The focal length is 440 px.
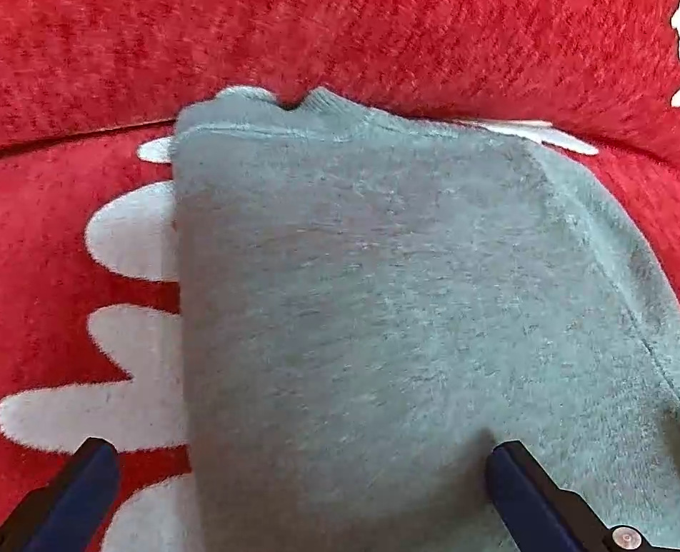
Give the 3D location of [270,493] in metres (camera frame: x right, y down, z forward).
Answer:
(-0.019, 0.060, 0.110)

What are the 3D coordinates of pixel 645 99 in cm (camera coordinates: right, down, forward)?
(22.1, -13.1, 24.5)

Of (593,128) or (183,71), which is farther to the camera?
(593,128)

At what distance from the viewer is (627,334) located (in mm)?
149

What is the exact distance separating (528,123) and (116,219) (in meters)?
0.265

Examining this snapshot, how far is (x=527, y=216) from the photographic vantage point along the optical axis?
177mm

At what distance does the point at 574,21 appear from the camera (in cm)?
18.6

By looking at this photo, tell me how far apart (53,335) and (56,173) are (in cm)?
9.6

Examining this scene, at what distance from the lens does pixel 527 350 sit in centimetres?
13.9

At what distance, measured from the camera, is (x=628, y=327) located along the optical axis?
0.496 ft

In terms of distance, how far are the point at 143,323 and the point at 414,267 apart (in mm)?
105

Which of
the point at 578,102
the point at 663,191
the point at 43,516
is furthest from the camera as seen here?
the point at 663,191

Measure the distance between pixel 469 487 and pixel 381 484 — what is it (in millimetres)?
26

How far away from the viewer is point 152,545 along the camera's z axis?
0.367 feet

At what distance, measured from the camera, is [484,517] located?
0.353ft

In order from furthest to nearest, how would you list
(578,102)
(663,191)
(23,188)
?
1. (663,191)
2. (578,102)
3. (23,188)

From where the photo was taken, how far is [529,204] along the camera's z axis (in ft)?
0.595

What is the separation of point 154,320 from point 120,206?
0.211 feet

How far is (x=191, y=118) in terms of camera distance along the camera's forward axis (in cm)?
19.5

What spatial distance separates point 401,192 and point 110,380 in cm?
13.5

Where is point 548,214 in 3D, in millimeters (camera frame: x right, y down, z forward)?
(92, -28, 179)

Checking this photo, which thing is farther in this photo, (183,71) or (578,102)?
(578,102)
